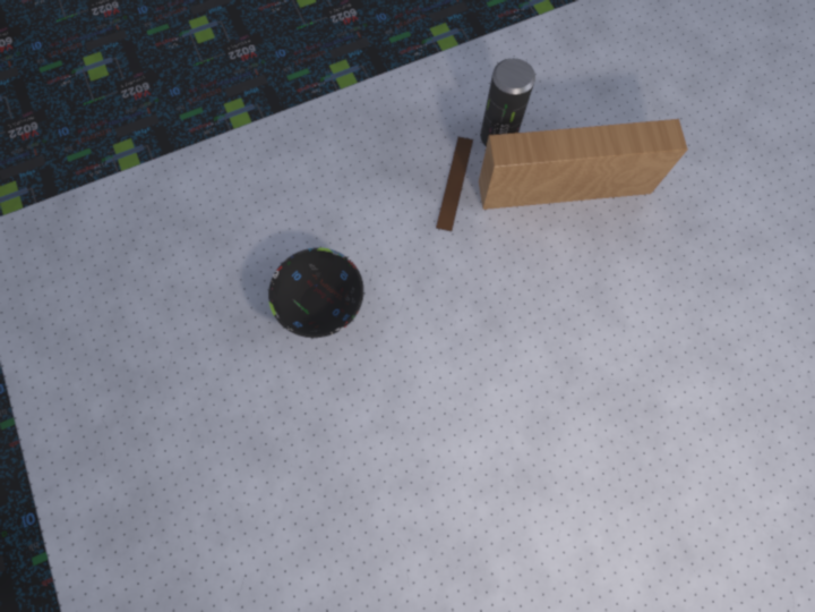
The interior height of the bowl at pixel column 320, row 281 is 5 centimetres.
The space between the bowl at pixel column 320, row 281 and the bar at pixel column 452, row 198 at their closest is 13 centimetres.
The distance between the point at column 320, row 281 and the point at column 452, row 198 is 22 centimetres.
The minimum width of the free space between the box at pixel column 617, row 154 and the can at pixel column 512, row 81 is 4 centimetres.
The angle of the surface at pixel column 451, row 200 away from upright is 90 degrees.
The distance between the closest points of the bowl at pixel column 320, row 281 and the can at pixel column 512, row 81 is 27 centimetres.
